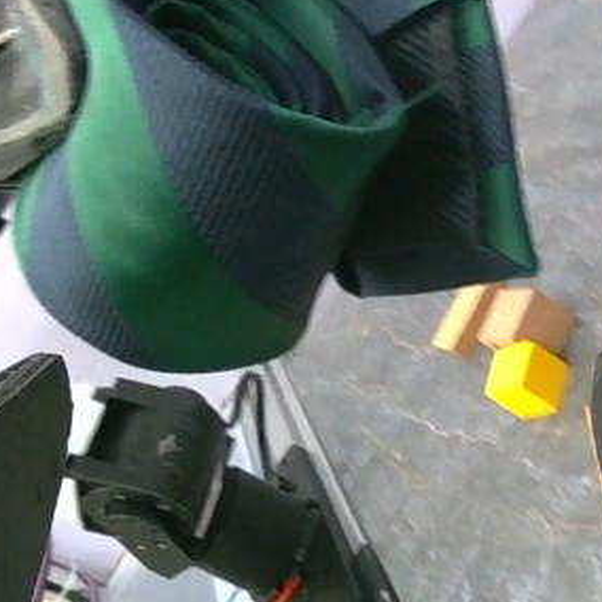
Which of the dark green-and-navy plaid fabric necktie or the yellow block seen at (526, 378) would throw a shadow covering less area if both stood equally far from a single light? the yellow block
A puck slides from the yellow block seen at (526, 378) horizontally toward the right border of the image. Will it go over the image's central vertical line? no
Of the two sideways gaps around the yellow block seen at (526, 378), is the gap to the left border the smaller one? no
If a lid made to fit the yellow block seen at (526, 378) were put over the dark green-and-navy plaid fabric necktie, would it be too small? yes
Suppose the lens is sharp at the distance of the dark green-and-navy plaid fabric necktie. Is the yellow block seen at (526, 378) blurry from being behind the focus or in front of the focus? behind the focus
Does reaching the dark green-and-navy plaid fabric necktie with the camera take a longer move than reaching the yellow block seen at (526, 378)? no
